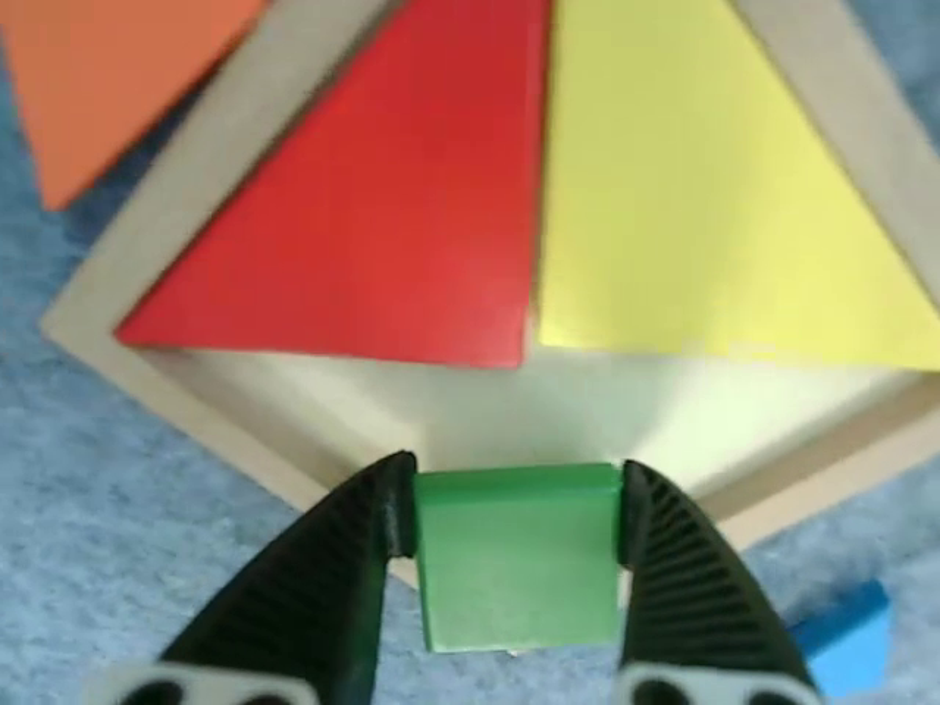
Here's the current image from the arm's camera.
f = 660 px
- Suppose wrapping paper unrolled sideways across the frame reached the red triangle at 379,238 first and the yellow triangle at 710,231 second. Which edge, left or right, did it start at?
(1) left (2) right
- 1
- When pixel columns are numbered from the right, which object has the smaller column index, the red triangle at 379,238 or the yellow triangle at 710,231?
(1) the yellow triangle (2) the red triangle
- 1
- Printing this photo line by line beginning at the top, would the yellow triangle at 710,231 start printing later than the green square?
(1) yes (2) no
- 2
